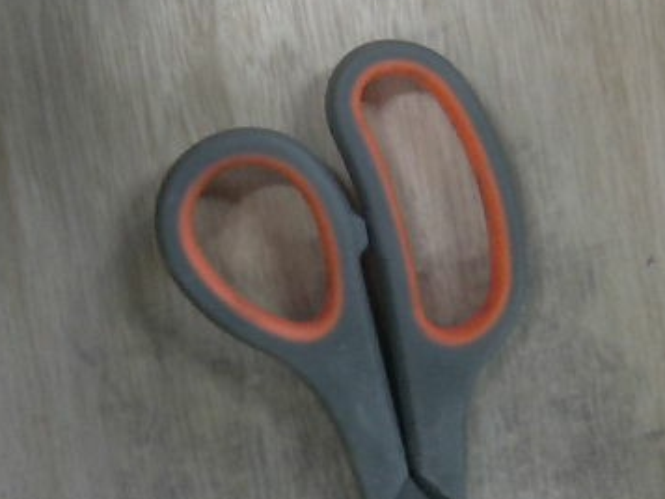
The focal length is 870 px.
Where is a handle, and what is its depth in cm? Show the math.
Position in the image: (438, 360)
Opposite edges: (375, 282), (520, 247)
Span in the image = sqrt((520 - 375)**2 + (282 - 247)**2) = 149 px
Actual span ~ 3.4 cm
Distance = focal length * actual span / span in the image = 870 * 3.4 / 149 = 19.9 cm
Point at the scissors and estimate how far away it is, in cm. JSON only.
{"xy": [393, 382], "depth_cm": 19.6}
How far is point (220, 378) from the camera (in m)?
0.200
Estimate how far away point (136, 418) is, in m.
0.200
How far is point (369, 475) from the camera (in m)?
0.199
